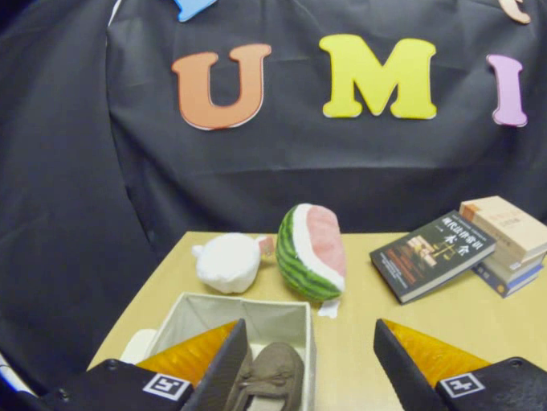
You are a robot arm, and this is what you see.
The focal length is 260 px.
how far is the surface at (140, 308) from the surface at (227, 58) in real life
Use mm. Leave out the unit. 846
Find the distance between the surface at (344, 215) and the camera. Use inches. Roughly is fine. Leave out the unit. 32
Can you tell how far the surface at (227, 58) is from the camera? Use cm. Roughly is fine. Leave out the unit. 69
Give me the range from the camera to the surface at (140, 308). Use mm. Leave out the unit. 530
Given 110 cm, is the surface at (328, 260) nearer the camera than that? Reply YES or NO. YES
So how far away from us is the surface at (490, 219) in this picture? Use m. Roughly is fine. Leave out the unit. 0.47
